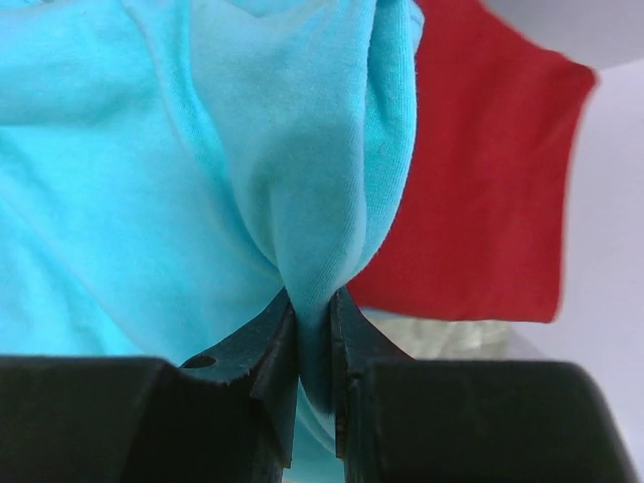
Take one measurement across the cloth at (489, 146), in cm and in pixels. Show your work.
True size: about 20.3 cm
Opposite edges: (447, 319), (518, 34)
Size in the image = sqrt((518 - 447)^2 + (319 - 34)^2) = 294 px
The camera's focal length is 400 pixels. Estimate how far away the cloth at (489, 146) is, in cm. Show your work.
Depth = focal length * true size / size in the image = 400 * 20.3 / 294 = 27.6 cm
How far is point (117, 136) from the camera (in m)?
0.178
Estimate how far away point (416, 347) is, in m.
0.369
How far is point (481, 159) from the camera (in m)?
0.276
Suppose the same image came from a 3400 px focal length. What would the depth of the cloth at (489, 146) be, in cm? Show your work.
Depth = focal length * true size / size in the image = 3400 * 20.3 / 294 = 234.8 cm
